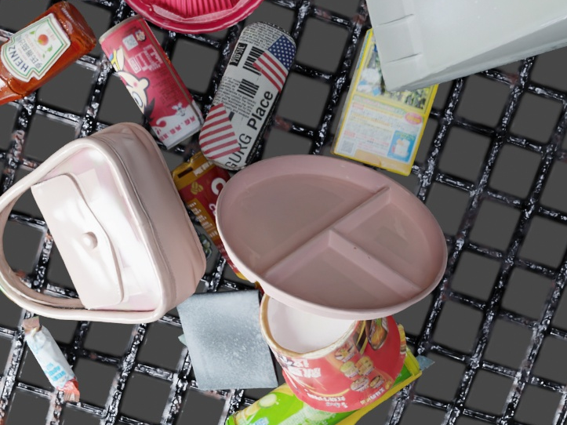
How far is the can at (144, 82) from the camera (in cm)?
75.1
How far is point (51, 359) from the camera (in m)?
0.787
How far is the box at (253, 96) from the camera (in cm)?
75.0
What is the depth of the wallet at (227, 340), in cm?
78.8
